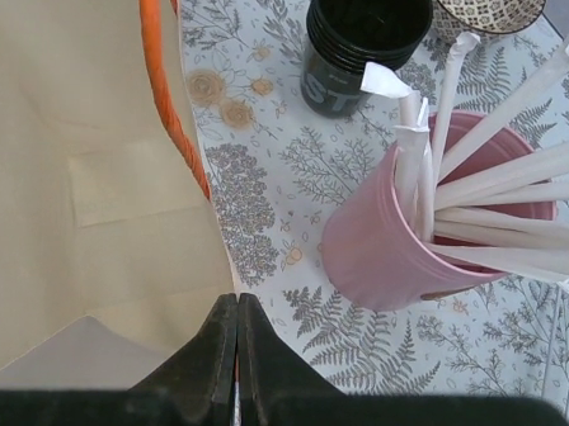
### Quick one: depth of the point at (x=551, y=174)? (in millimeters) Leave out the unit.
308

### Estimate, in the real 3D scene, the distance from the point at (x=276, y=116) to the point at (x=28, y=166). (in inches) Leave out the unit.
9.1

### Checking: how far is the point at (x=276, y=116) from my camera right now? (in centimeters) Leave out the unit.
47.3

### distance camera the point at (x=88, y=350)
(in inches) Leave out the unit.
13.5

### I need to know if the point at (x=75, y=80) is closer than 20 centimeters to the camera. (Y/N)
N

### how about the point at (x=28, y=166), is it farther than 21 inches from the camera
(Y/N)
N

